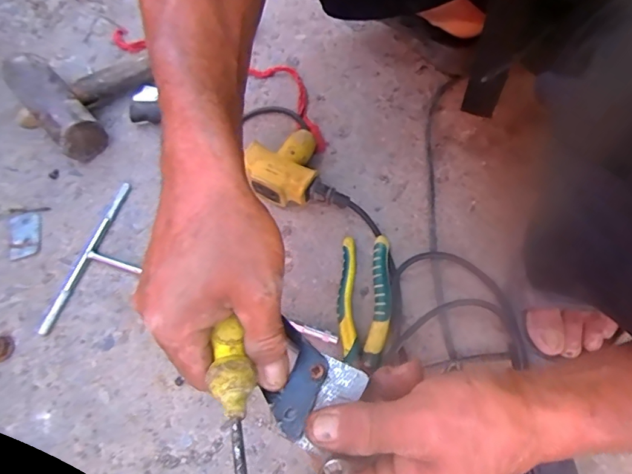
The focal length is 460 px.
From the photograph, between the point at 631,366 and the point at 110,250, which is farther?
the point at 110,250

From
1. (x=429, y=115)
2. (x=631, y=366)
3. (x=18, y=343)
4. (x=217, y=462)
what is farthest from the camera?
(x=429, y=115)

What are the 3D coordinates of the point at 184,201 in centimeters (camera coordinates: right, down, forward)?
(-6.8, -1.9, 24.5)

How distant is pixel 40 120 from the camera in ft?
1.777

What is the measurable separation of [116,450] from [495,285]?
1.329ft

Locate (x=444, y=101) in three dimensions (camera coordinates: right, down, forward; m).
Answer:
(0.162, -0.172, 0.565)

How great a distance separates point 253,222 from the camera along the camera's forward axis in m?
0.245

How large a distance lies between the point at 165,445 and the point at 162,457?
0.034 feet

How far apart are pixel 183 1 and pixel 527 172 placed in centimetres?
40.9

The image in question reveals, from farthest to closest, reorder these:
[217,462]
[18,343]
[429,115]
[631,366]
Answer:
[429,115] > [18,343] > [217,462] > [631,366]

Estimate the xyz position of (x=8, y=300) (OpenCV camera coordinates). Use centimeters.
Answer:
(-32.4, 6.7, 51.3)

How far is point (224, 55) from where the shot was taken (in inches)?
10.69

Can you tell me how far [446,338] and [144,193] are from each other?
1.241ft

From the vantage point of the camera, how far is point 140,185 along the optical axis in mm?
553

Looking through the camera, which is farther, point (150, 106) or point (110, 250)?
point (150, 106)

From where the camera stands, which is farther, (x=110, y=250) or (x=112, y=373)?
(x=110, y=250)

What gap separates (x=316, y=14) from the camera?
637mm

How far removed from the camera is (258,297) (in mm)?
245

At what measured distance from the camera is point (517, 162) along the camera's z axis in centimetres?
52.0

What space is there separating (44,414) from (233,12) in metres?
0.415

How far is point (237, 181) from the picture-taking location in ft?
0.815

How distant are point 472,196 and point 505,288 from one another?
0.370 feet

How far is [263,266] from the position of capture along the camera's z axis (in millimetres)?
245
